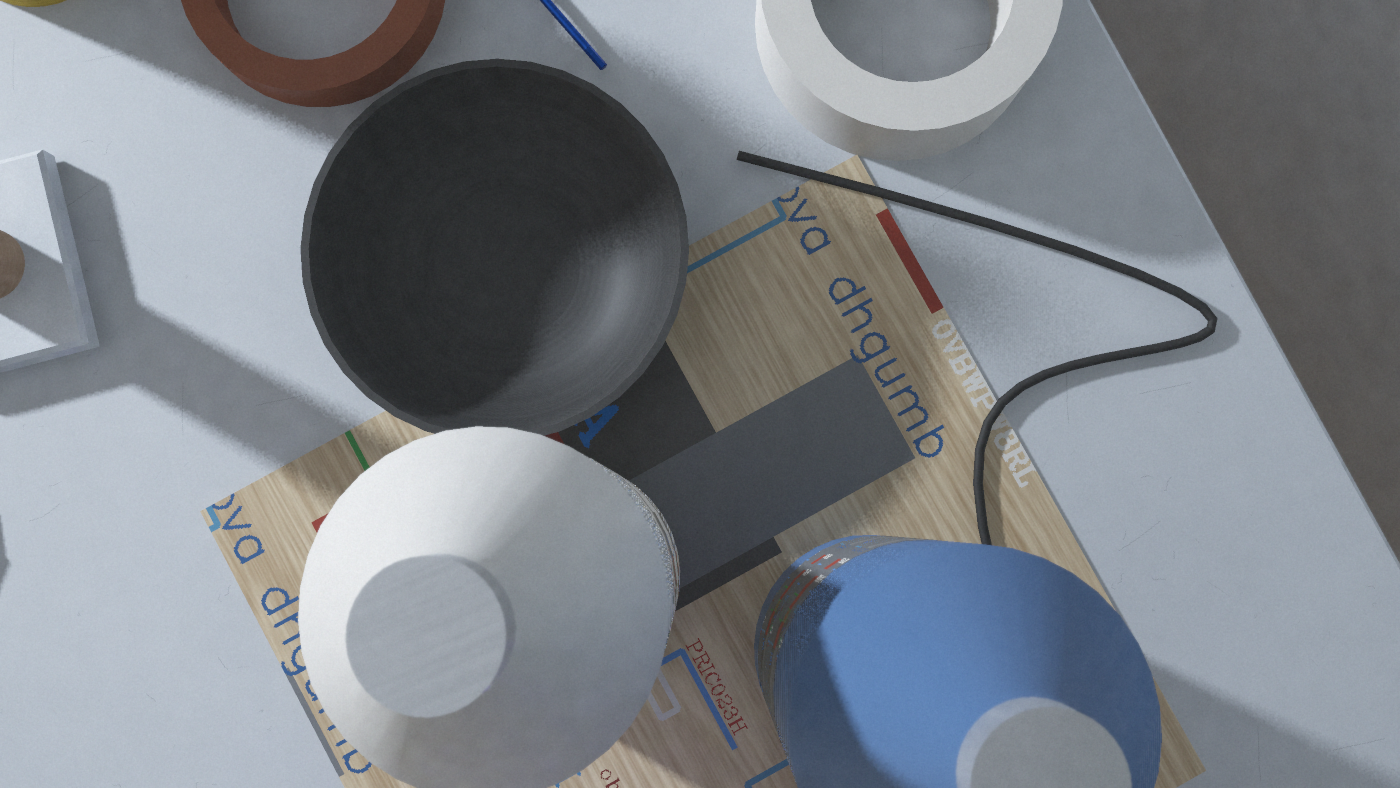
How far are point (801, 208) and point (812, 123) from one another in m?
0.033

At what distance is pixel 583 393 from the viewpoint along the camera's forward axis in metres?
0.582

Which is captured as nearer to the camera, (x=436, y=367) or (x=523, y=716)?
(x=523, y=716)

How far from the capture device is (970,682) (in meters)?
0.320

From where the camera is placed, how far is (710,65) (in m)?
0.617

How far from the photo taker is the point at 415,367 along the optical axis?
0.591m

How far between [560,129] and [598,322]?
0.075 meters

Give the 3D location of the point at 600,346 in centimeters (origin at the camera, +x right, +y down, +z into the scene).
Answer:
(-3.8, -1.8, 59.6)

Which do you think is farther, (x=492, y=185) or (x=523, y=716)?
(x=492, y=185)

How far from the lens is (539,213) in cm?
60.7

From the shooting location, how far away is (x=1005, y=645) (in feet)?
1.078

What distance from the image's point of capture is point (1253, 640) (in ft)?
1.966

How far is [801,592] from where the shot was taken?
0.471 m

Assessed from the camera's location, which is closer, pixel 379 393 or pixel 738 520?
pixel 379 393

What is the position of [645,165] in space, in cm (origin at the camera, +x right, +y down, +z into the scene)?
(-2.0, -8.6, 58.0)

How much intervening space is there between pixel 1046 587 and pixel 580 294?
0.291m

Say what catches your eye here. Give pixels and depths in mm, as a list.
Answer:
- bowl (494, 249): 606 mm

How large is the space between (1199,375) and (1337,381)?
459 millimetres
